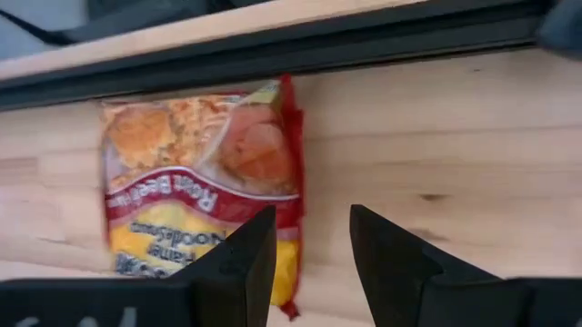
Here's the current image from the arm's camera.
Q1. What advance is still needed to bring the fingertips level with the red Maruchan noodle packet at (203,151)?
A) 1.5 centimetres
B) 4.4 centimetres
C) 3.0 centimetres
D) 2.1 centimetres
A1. B

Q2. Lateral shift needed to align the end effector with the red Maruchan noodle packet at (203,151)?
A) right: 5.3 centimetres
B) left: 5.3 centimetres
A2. B

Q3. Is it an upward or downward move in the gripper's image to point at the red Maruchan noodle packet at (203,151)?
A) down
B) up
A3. B

